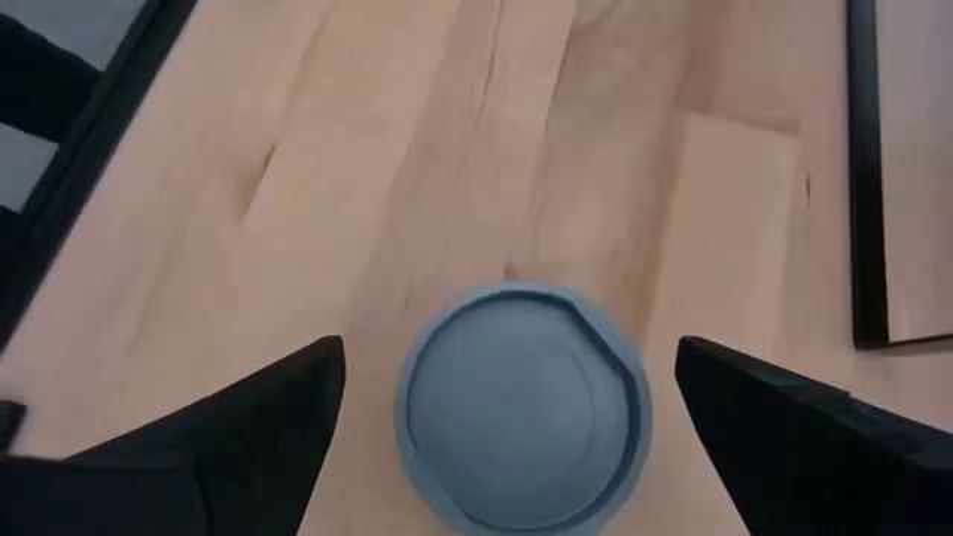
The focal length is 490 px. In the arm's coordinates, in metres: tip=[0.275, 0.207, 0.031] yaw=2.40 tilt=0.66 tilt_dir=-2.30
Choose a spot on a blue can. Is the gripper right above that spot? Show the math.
Blue can: pixel (520, 402)
Where the gripper would land: (513, 360)
Gap right in the image: about 0.001 m
Gap up in the image: about -0.010 m
Image right, in the arm's axes = (cos(yaw), sin(yaw)) = (cos(2.40), sin(2.40)) = (-0.737, 0.675)
Image up, in the arm's axes = (-sin(yaw), cos(yaw)) = (-0.675, -0.737)
Move = gap right * image right + gap up * image up = 0.001 * (-0.737, 0.675) + (-0.010) * (-0.675, -0.737) = (0.006, 0.008) m
New position = tip + move = (0.275, 0.207) + (0.006, 0.008) = (0.281, 0.215) m
Length of the move = sqrt(0.006^2 + 0.008^2) = 0.010 m
Lined up (within 0.02 m)? 0.010 < 0.02, so yes
